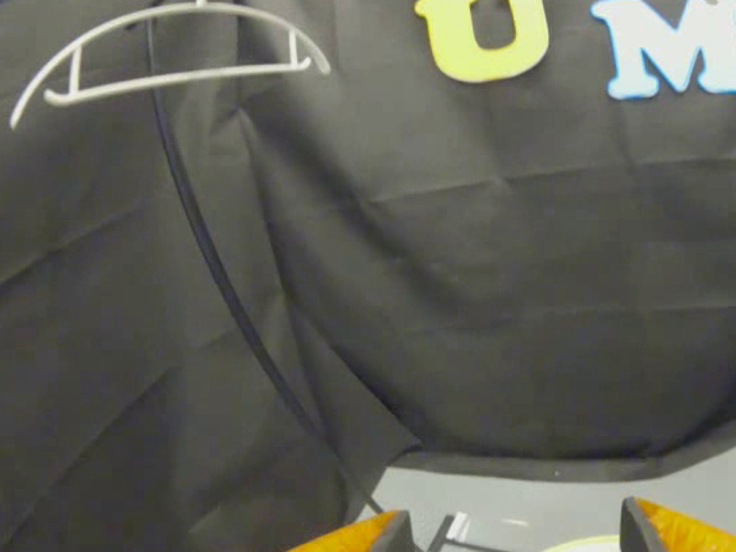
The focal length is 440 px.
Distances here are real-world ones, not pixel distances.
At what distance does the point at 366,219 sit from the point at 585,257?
51.8 cm

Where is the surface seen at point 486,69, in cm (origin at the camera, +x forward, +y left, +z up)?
(83.8, -22.6, 52.8)

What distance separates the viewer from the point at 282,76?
3.300 ft

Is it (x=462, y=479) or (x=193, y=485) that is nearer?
(x=193, y=485)

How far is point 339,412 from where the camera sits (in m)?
1.206

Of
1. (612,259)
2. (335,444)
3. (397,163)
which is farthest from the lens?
(335,444)

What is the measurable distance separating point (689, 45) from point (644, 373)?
87.5 cm

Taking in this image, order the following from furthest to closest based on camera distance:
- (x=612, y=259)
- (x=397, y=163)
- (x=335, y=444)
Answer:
(x=335, y=444) → (x=397, y=163) → (x=612, y=259)

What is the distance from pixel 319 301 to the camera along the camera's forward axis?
46.13 inches

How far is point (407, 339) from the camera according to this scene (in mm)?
1114

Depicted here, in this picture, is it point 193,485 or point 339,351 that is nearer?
point 193,485

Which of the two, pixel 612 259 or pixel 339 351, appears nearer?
pixel 612 259

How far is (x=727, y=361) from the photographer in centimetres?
72.4

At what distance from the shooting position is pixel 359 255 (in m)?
1.073

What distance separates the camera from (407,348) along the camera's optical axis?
112.7 centimetres

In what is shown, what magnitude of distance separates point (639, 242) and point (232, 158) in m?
0.996

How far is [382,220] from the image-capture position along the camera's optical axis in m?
1.018

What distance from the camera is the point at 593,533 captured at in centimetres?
75.8

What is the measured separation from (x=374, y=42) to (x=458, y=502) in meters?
1.389

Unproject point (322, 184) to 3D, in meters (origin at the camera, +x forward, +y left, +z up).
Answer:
(1.051, 0.123, 0.254)

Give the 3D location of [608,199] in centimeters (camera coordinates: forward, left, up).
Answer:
(77.5, -48.3, 19.1)

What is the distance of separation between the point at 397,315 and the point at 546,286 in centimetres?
38.4

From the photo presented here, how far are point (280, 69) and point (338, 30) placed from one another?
0.182m
